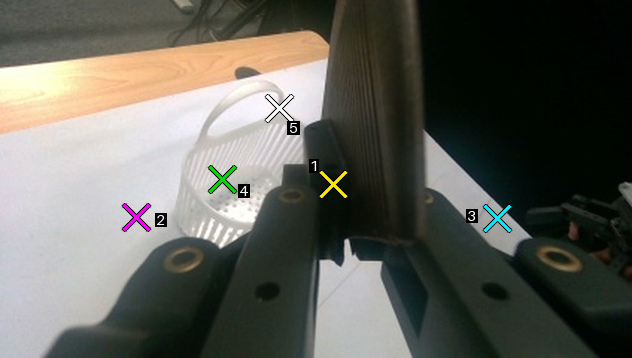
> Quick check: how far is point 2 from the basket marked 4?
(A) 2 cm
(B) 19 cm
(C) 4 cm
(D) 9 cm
(D)
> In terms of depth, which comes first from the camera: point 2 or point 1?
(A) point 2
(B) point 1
(B)
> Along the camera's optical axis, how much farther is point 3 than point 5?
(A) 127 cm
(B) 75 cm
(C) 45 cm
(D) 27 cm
(D)
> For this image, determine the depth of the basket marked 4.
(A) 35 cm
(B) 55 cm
(A)
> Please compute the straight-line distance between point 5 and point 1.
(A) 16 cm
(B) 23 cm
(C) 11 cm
(B)
